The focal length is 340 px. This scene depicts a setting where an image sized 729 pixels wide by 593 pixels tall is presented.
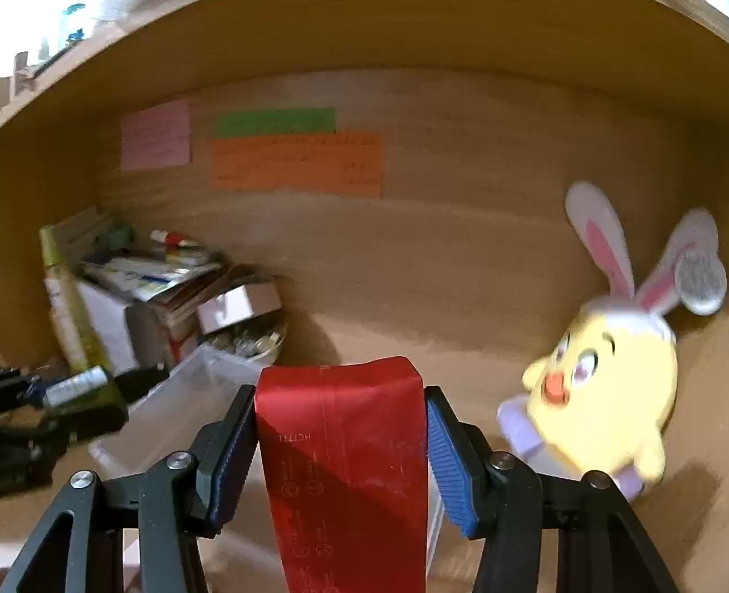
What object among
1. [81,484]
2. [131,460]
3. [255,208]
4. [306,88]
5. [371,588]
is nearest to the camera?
[81,484]

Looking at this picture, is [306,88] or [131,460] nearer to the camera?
[131,460]

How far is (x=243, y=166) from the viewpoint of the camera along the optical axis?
1.149ft

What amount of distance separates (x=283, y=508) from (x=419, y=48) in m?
0.29

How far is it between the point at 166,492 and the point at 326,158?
32.3 cm

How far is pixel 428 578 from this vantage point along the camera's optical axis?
0.19 meters

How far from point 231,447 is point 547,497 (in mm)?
81

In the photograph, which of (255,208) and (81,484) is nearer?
(81,484)

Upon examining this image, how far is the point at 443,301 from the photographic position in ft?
1.17

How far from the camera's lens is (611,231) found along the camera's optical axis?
23.9cm

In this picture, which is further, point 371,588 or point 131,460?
point 131,460

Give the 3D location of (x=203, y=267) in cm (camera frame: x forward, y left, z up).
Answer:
(36.1, 18.3, 3.5)

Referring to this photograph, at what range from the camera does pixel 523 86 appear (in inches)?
9.54

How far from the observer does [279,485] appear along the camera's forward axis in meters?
0.10

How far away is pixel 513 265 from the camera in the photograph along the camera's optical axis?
1.044 feet

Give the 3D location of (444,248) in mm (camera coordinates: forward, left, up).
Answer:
(333, -79, 47)

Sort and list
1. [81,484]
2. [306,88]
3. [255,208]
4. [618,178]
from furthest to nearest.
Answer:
1. [255,208]
2. [306,88]
3. [618,178]
4. [81,484]

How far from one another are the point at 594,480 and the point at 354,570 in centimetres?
8.6

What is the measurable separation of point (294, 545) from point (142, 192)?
1.590 feet

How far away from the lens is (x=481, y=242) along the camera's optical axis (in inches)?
12.56

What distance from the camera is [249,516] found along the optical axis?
23.3 centimetres

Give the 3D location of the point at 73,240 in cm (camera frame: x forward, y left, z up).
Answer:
(33.7, 39.0, 8.2)

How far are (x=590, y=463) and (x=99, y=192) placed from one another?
709mm
